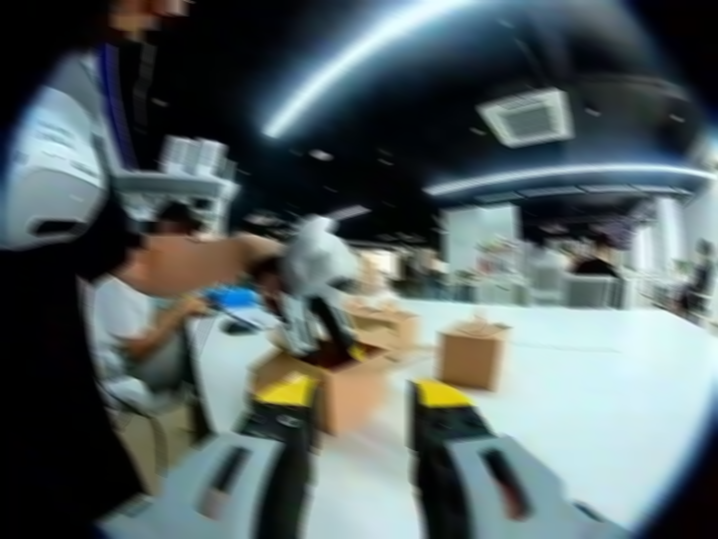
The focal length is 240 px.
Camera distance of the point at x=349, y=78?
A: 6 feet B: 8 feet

A

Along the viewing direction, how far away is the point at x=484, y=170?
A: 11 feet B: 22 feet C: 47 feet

A

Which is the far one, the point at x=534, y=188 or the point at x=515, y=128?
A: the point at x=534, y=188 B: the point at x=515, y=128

A

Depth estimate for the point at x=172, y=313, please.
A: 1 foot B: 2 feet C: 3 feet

B

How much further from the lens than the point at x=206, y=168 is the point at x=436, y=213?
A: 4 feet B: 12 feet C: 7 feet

B

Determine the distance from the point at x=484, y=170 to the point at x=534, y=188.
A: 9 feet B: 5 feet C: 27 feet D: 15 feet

B

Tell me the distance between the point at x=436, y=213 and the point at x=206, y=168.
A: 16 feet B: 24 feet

A

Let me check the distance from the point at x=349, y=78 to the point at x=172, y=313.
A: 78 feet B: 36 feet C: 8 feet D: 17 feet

C

